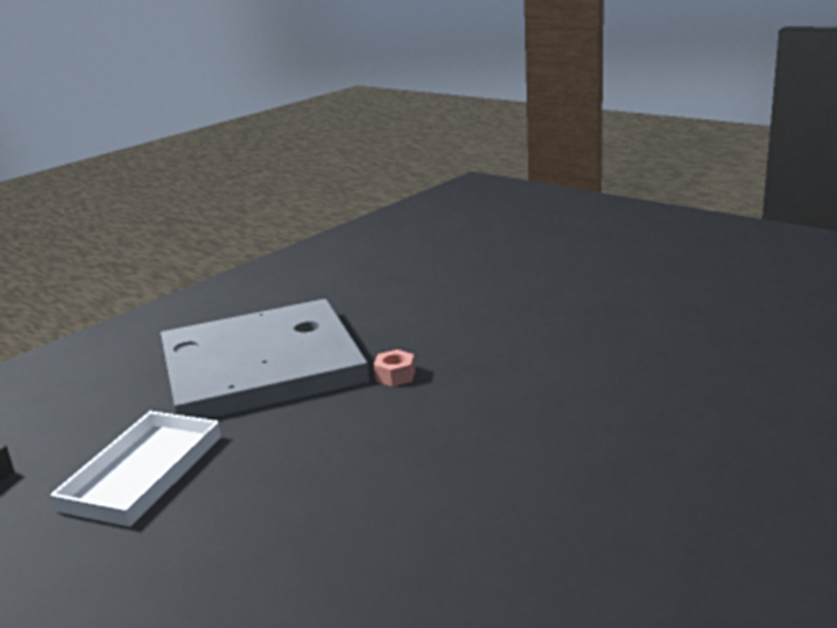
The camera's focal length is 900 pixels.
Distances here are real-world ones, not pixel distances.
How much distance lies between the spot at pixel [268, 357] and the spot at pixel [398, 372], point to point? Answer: 145 mm
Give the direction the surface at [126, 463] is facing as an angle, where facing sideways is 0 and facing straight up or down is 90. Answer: 89°
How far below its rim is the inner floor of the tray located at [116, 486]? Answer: 15 mm
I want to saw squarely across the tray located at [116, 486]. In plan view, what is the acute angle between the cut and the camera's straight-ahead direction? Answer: 69°
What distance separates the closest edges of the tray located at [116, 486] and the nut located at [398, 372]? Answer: 173 mm
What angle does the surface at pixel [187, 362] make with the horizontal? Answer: 2°
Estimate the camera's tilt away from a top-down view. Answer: 65°
